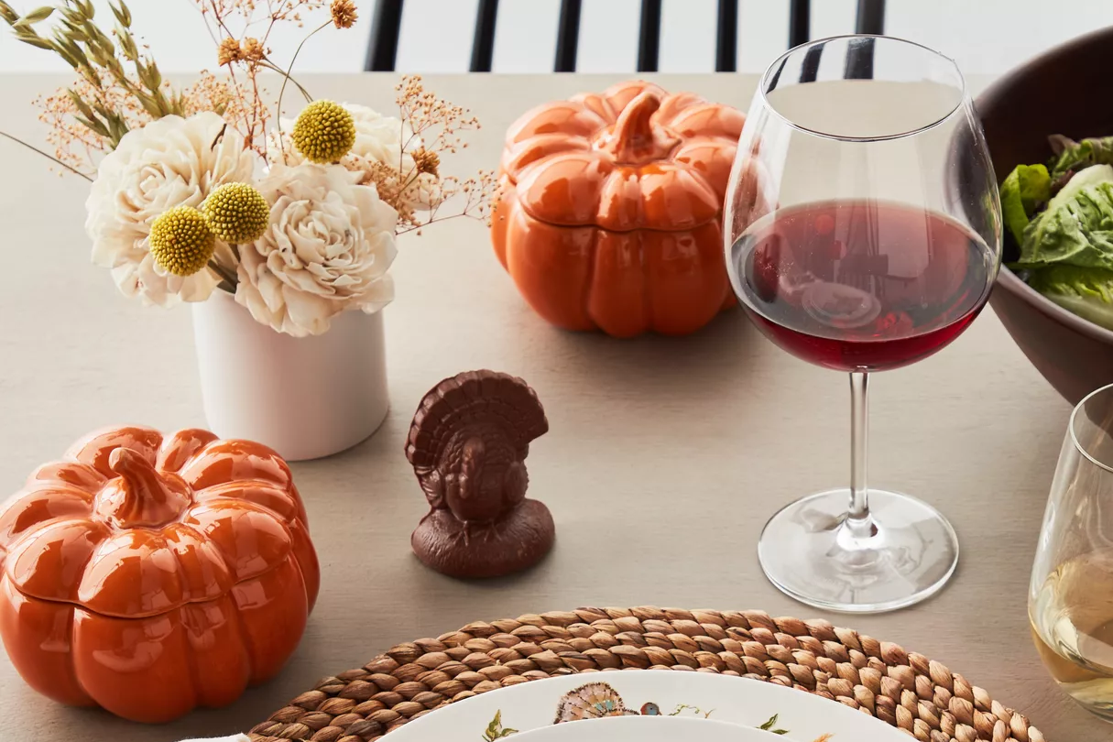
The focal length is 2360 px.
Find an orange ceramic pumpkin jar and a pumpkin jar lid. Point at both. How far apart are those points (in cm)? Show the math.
Orange ceramic pumpkin jar: pixel (618, 209), depth ≈ 112.1 cm
Pumpkin jar lid: pixel (623, 160), depth ≈ 113.6 cm
Offset in the image plane ≈ 2.6 cm
Depth offset = 113.6 - 112.1 = 1.5 cm
Total distance = √(offset in the image plane² + depth offset²) = √(2.6² + 1.5²) = 3.0 cm
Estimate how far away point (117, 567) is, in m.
0.918
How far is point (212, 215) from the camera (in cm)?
96.3
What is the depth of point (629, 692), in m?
0.935
